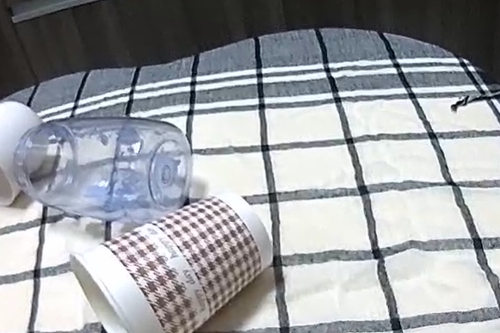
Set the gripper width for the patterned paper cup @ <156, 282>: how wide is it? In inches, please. 2.3
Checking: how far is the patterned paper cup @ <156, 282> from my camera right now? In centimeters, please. 24.2
